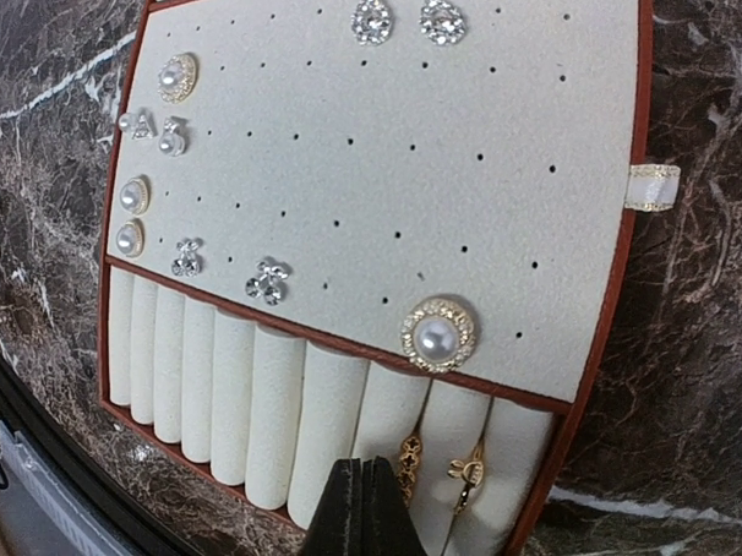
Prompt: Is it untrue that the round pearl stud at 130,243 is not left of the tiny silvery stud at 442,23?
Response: yes

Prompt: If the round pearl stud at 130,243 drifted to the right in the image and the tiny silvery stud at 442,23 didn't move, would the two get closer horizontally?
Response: yes

